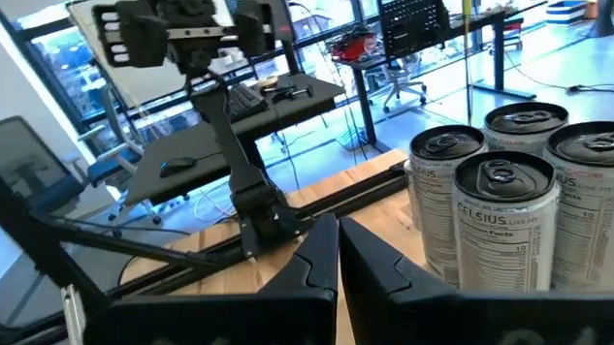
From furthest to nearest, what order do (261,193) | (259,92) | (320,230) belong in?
(259,92) > (261,193) > (320,230)

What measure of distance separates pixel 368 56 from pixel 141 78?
1941mm

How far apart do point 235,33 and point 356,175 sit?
1.741 feet

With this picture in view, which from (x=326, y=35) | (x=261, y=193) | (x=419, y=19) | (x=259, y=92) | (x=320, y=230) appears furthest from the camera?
(x=326, y=35)

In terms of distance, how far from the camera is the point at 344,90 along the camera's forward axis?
1.043 m

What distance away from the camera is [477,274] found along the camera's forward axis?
0.211 m

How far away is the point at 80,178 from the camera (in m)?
2.711

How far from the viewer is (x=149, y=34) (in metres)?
0.285

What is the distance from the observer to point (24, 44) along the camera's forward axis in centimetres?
281.4

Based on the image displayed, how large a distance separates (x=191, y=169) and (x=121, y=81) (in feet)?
7.312

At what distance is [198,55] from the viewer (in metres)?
0.359

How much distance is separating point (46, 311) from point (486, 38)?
186.51 inches

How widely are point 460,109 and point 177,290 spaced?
2922mm

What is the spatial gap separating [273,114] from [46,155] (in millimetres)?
2591

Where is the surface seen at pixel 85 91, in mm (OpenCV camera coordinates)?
(-2152, -788, 3088)

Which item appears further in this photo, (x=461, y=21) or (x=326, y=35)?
(x=326, y=35)

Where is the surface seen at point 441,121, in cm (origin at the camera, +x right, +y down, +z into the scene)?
(121.2, -45.7, 279.0)

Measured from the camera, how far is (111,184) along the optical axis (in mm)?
2737

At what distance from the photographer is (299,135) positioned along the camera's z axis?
3485 millimetres

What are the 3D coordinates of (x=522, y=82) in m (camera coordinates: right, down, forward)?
(2.057, -0.857, 2.931)

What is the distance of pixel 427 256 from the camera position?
291 mm

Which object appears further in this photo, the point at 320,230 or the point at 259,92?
the point at 259,92

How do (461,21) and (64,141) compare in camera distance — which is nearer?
(461,21)
